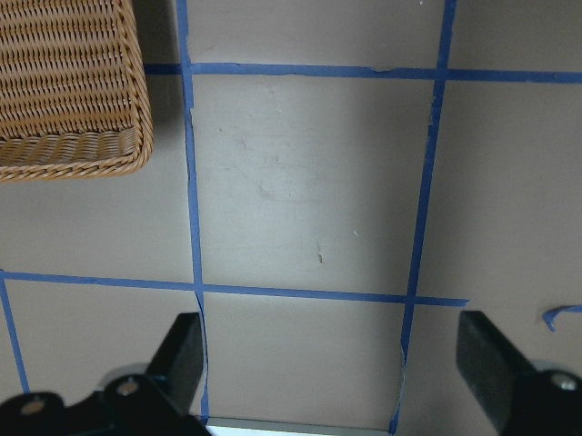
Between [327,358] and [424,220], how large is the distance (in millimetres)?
203

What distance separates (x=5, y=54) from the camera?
40.1 centimetres

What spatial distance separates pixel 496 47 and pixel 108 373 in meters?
0.572

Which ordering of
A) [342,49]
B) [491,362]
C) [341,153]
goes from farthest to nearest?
1. [341,153]
2. [342,49]
3. [491,362]

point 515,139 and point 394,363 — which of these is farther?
point 394,363

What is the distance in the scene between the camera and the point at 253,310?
494 mm

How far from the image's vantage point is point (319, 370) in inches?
20.33

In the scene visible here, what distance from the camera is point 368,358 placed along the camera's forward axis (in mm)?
506

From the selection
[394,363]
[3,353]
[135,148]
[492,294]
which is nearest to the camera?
[135,148]

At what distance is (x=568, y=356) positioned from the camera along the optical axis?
48.5cm

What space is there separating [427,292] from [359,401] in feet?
0.564

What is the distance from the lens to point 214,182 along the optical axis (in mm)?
445

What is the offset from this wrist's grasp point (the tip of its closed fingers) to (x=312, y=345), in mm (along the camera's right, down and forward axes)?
(5, 115, 346)

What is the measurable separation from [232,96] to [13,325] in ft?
1.312

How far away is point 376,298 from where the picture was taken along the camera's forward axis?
0.478m

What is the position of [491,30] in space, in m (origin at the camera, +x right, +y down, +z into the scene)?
(0.172, -0.166, 0.378)

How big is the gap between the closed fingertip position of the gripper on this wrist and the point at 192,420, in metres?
0.085

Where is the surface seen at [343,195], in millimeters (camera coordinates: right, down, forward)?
(46, -22, 440)

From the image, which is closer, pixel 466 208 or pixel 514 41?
pixel 514 41

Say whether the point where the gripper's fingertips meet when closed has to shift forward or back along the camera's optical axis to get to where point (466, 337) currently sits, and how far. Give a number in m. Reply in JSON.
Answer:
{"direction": "back", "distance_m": 0.022}

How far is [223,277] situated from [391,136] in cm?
23.9

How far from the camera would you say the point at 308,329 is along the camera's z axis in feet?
1.633

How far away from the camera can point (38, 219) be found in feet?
1.553

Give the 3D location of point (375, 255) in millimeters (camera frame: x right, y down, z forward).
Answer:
(83, 42, 460)

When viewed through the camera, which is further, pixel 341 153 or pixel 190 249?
pixel 190 249

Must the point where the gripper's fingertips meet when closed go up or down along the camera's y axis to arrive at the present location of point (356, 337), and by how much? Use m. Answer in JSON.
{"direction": "down", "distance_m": 0.103}

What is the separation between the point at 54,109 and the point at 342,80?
282 mm
